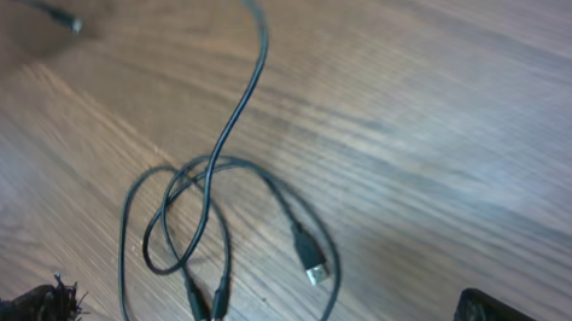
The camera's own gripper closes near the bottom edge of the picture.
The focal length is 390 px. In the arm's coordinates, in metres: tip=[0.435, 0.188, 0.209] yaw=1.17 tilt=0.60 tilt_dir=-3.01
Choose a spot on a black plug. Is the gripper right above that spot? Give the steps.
Black plug: pixel (308, 249)
Going straight down, the gripper lands at: (360, 230)
Error right in the picture ≈ -0.040 m
Error up in the picture ≈ -0.016 m
Picture right, in the arm's axes = (cos(yaw), sin(yaw)) = (cos(1.17), sin(1.17)) = (0.390, 0.921)
Picture up, in the arm's axes = (-sin(yaw), cos(yaw)) = (-0.921, 0.390)
Move = error right × picture right + error up × picture up = -0.040 × (0.390, 0.921) + (-0.016) × (-0.921, 0.390) = (-0.001, -0.043) m
Goal = tip + move = (0.435, 0.188) + (-0.001, -0.043) = (0.434, 0.145) m
Distance to move = √((-0.001)² + (-0.043)²) = 0.043 m
Lined up (within 0.02 m)? 0.043 ≥ 0.02, so no
